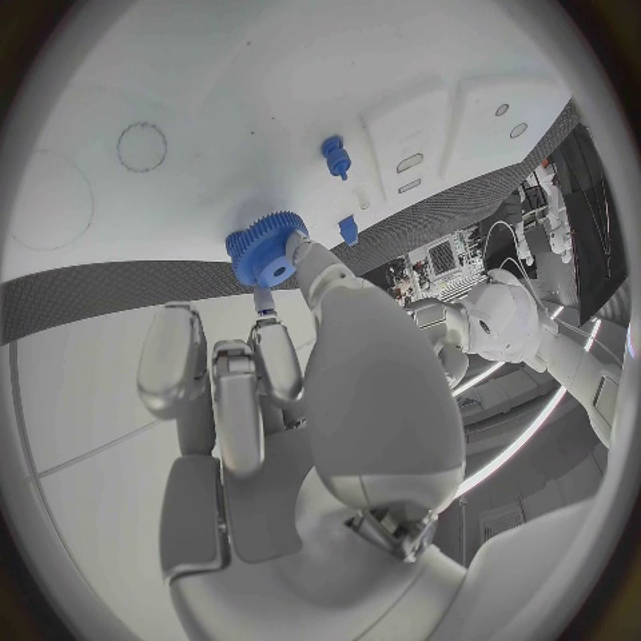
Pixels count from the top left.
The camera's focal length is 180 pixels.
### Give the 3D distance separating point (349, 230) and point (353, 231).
The real-world distance between point (349, 230) and point (353, 231) is approximately 0.005 m.

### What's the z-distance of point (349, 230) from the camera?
Point (349, 230) is at a depth of 0.200 m.

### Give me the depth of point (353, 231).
From the lens, point (353, 231) is about 0.200 m away.

